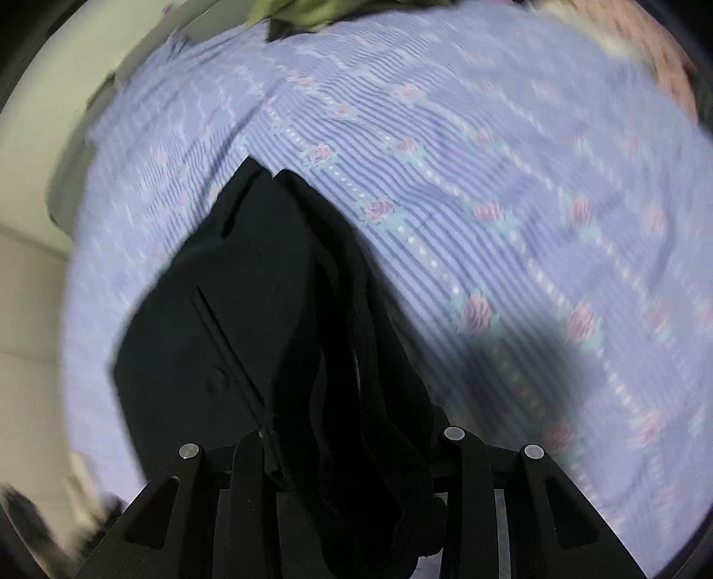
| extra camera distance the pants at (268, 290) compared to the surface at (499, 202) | 2.8cm |
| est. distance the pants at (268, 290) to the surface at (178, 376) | 11.3cm |
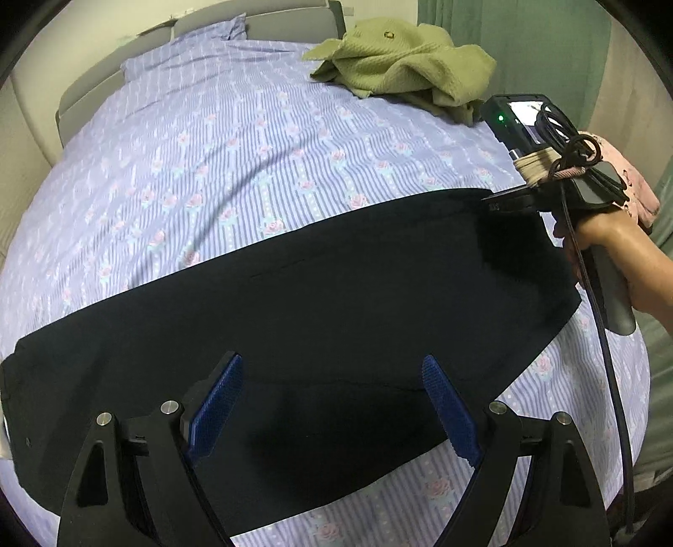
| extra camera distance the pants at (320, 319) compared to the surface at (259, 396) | 3.0cm |
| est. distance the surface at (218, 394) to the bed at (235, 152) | 37.3cm |
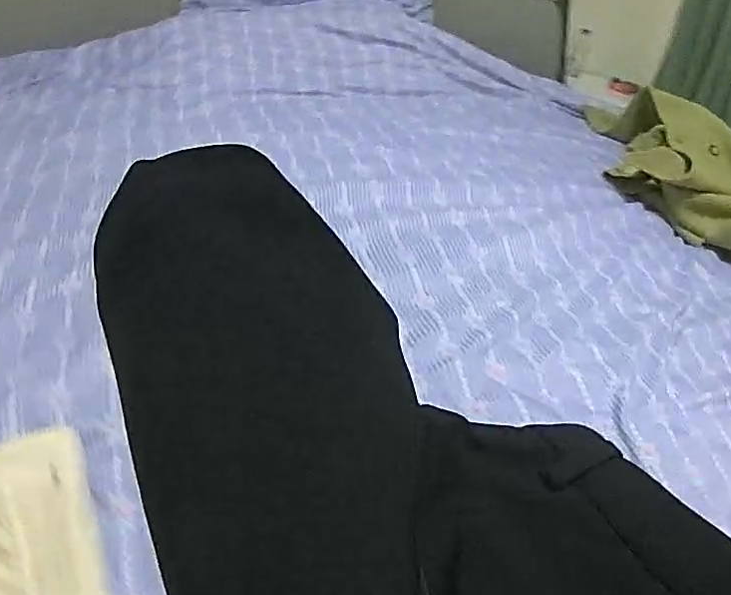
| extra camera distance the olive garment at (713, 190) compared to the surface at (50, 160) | 14.6cm |
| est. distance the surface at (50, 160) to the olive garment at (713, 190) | 117.9cm |
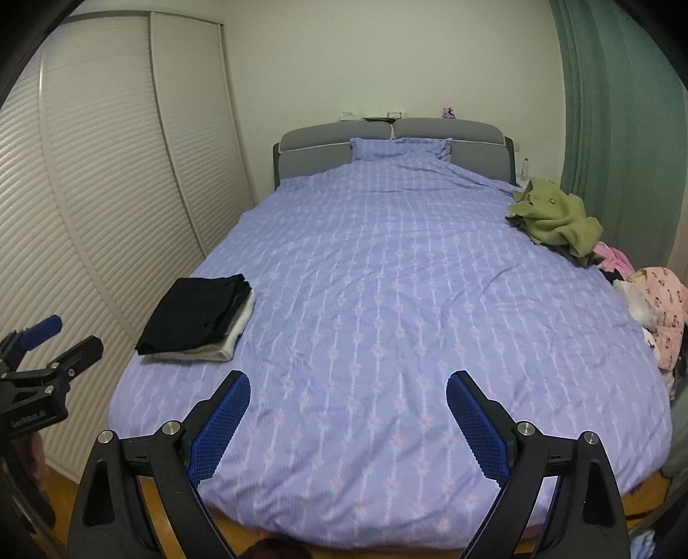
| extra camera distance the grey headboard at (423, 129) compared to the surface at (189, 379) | 103.4cm |
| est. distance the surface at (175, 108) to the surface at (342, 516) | 219.0cm |
